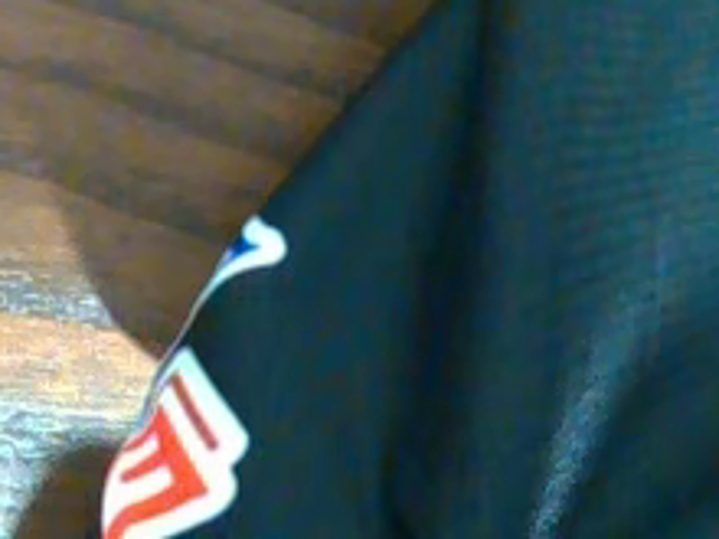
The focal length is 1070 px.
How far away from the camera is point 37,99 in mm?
141

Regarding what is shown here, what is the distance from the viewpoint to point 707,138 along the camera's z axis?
0.167 meters

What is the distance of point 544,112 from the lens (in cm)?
15.4

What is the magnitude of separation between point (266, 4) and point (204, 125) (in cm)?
1.8

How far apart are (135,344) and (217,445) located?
23mm

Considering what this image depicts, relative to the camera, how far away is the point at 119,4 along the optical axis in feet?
0.469

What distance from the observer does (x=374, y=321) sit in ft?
0.470

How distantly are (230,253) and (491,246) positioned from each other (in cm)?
3.6

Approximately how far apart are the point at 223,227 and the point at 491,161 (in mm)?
38

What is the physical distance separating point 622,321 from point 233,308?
5.8 cm

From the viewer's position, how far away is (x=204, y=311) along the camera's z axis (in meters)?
0.142

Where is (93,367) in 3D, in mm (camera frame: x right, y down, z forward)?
(-35, 14, 146)

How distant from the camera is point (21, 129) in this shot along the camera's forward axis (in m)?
0.140

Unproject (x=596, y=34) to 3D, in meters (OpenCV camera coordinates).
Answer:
(0.035, -0.034, 0.159)

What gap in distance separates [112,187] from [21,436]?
1.38 inches

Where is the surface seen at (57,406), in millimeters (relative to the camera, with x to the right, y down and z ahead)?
(-40, 19, 145)

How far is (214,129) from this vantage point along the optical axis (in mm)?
148

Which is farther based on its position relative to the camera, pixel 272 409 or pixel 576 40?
pixel 576 40

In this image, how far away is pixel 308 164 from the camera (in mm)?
150
